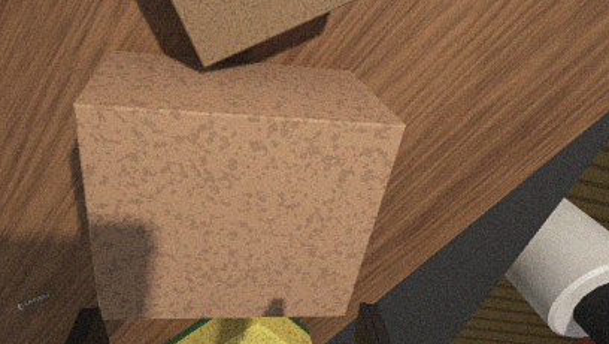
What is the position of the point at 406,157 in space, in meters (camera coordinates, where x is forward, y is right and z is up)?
(0.270, 0.064, 0.008)

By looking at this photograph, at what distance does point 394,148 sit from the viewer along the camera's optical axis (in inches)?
6.81

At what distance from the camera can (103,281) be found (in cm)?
17.7

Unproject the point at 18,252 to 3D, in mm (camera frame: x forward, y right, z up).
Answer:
(244, -183, -51)

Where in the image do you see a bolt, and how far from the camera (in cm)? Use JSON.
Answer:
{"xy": [32, 301], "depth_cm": 26.2}

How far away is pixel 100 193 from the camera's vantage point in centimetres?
15.5

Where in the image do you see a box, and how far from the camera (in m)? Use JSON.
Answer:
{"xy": [229, 186], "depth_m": 0.165}

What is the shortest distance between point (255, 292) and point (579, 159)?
0.243 m

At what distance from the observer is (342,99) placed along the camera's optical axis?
7.31 inches

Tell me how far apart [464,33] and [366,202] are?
0.118 metres

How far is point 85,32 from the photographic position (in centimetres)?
19.3

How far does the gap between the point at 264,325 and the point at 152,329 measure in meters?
0.096

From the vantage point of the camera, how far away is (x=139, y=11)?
19.4cm

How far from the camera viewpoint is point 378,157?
0.570ft

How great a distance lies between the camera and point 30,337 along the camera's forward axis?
282 mm
